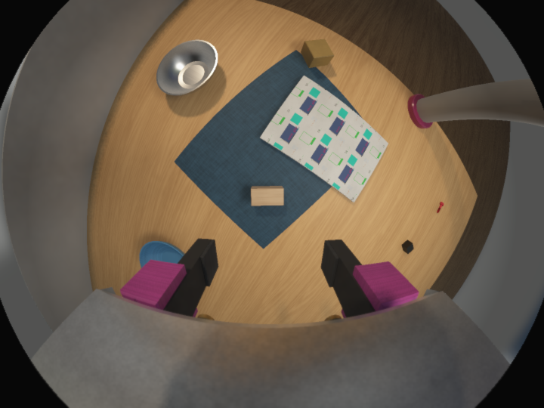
Input: From the viewpoint of this shot, is the book @ column 326, row 137 under 0.2 m away?
Output: Nope
Input: If I'm looking through this camera, how far away is the bowl @ column 187, row 68?
Output: 0.263 m
Input: Is the block @ column 267, row 196 nearer the camera than the point at column 255, row 313 is?
Output: Yep
